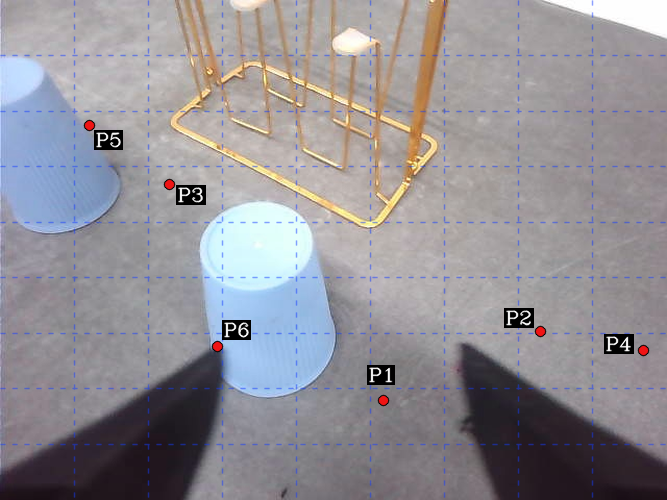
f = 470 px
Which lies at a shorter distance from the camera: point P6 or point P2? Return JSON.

{"result": "point P6"}

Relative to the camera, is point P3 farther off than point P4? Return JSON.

{"result": true}

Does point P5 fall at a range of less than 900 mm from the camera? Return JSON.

{"result": true}

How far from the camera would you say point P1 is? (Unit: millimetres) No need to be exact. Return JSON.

{"result_mm": 301}

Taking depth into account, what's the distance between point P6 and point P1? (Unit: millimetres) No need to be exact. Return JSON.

{"result_mm": 109}

